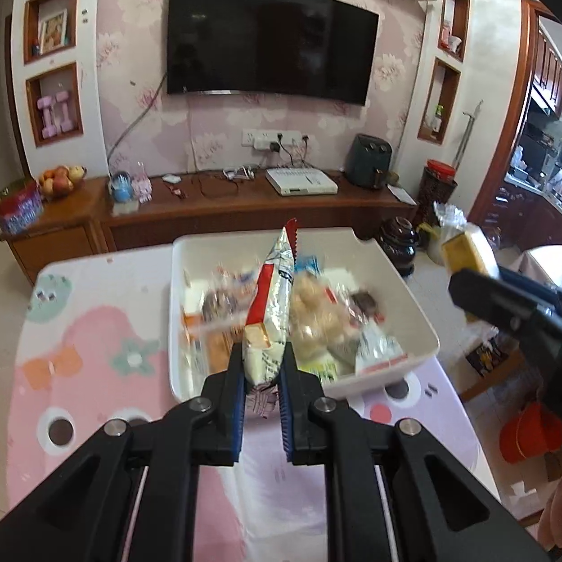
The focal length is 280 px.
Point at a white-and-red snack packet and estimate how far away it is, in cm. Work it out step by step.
Pixel: (267, 323)
Endpoints: (252, 300), (289, 305)
Span in the image = √((289 - 252)² + (305 - 300)²) = 37 px
True span ≈ 1.5 cm
Distance from the camera = focal length · true span / span in the image = 280 · 1.5 / 37 = 11.4 cm
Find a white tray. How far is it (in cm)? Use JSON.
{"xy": [196, 254], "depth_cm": 40.3}
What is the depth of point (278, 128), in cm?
134.4
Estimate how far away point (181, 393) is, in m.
0.237
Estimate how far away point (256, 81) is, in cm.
108.5
